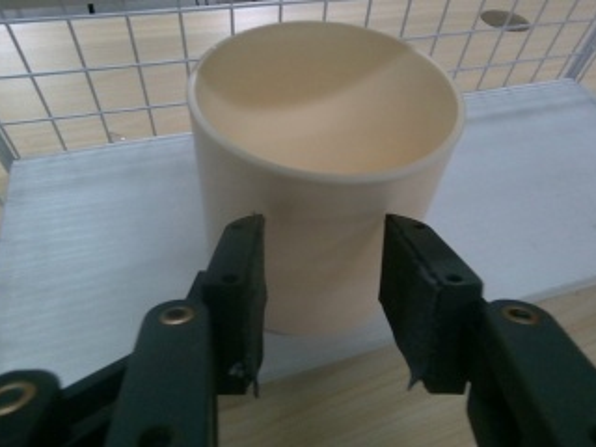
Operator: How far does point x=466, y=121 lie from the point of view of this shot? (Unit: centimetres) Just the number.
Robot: 26.9
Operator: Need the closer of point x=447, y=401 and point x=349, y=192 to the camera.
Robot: point x=349, y=192
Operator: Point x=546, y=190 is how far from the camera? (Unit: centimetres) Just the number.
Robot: 23.3
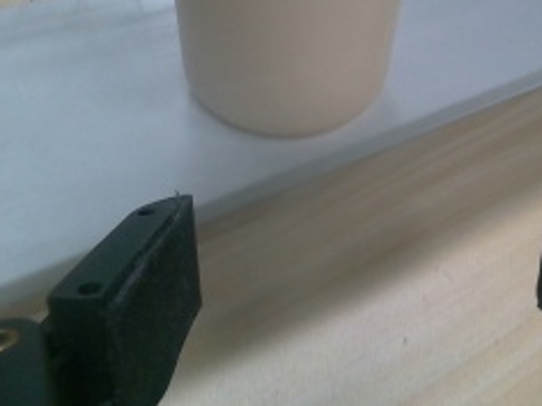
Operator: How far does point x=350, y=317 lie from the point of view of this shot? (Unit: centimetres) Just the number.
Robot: 16.9
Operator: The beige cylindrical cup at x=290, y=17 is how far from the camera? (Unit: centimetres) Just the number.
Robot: 15.7
